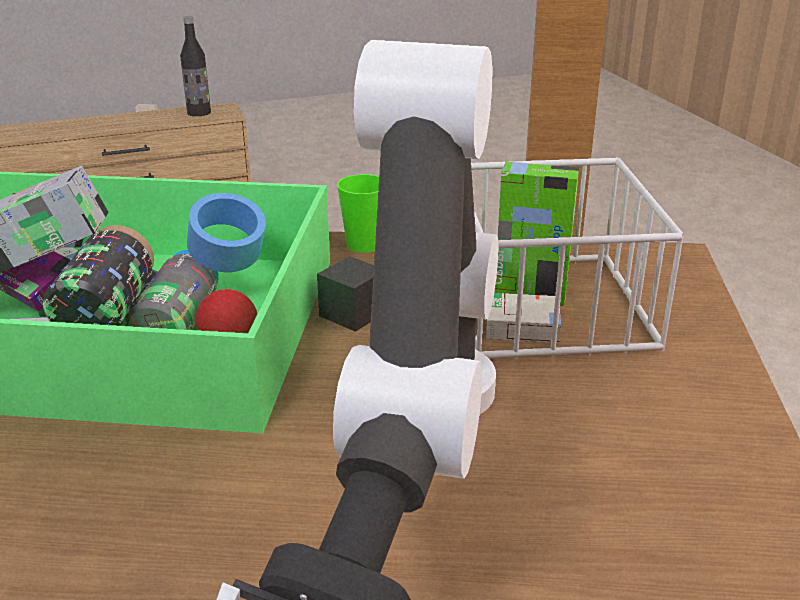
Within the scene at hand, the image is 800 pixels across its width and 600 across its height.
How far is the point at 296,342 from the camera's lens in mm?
1110

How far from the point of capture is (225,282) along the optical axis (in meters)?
1.253

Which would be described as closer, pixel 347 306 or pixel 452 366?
pixel 452 366

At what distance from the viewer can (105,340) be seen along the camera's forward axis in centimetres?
92.9

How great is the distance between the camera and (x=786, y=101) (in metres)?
3.766

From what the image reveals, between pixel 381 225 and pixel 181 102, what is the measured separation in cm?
396.6

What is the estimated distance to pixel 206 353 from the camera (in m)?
0.922

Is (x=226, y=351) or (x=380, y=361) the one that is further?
(x=226, y=351)

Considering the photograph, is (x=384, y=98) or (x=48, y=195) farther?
(x=48, y=195)

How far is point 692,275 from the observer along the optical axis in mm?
1274

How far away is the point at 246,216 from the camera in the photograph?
118.7cm

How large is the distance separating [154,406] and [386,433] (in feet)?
1.332

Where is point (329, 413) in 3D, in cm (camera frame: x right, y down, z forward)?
(-7.8, 12.5, 99.6)

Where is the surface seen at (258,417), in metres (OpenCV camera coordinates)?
(-0.150, 0.124, 0.956)

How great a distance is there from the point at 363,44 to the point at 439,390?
4.166m

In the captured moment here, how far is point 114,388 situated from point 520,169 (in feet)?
1.811

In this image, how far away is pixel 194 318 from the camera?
3.600ft
